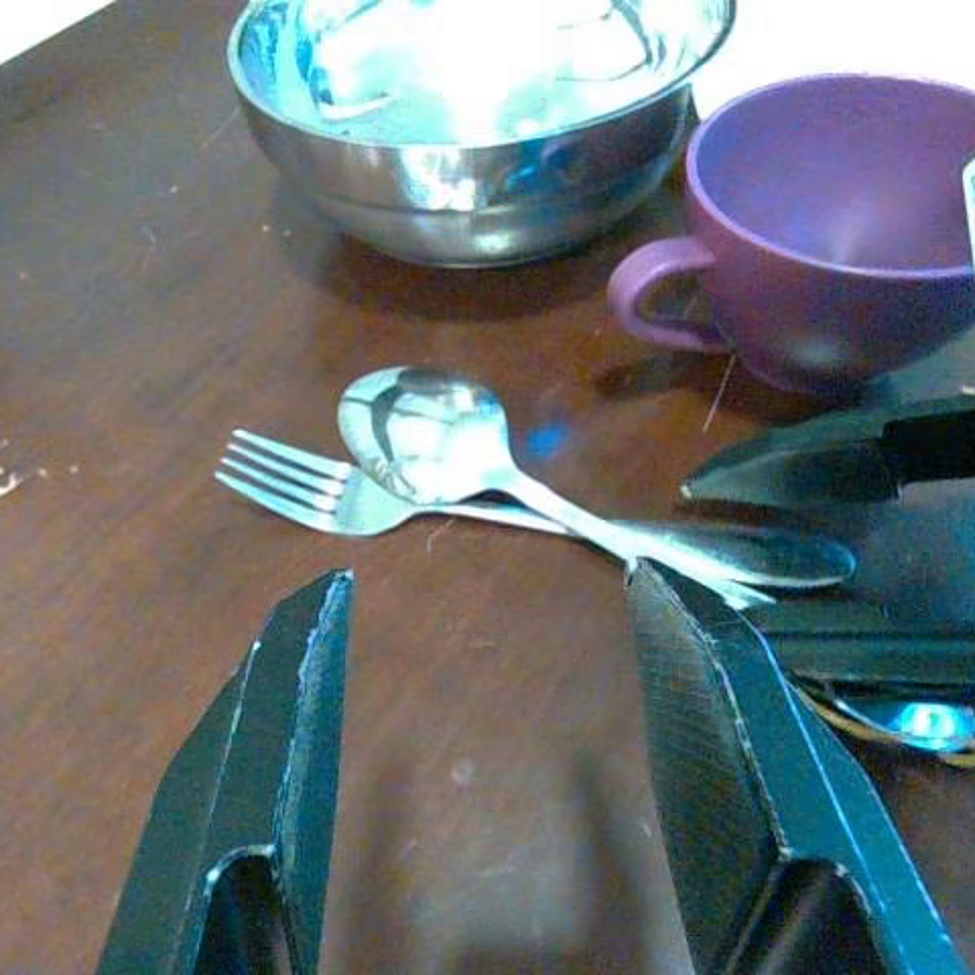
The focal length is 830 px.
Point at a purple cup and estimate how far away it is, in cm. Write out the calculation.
Pixel: (827, 242)
Opposite edges: (775, 384), (837, 75)
Span in the image = sqrt((837 - 775)^2 + (384 - 75)^2) = 315 px
Real span: about 9.6 cm
Distance = focal length * real span / span in the image = 830 * 9.6 / 315 = 25.3 cm
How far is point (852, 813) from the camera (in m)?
0.07
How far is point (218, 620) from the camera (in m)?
0.23
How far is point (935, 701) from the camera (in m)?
0.18
